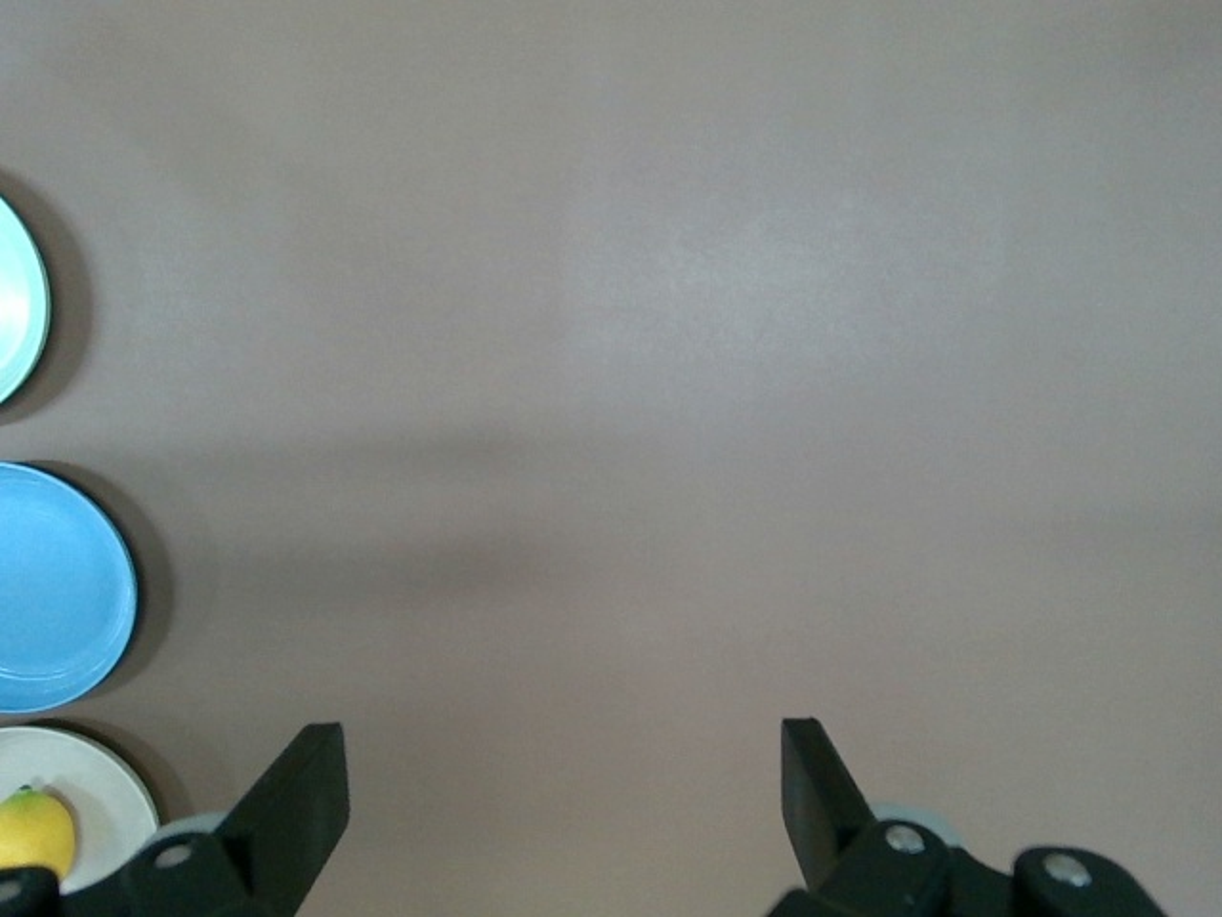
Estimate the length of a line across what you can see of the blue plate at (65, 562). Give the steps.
Real size ≈ 17.0 cm
Opposite edges: (68, 486), (68, 702)
Apparent size = 702 - 486 = 216 px
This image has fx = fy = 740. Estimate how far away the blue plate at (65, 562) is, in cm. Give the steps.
Distance = focal length × real size / apparent size = 740 × 17.0 / 216 = 58.2 cm
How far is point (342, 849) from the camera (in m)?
0.617
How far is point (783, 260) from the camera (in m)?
0.551
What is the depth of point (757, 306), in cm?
55.5
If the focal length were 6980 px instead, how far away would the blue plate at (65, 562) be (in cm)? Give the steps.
Distance = focal length × real size / apparent size = 6980 × 17.0 / 216 = 549.4 cm
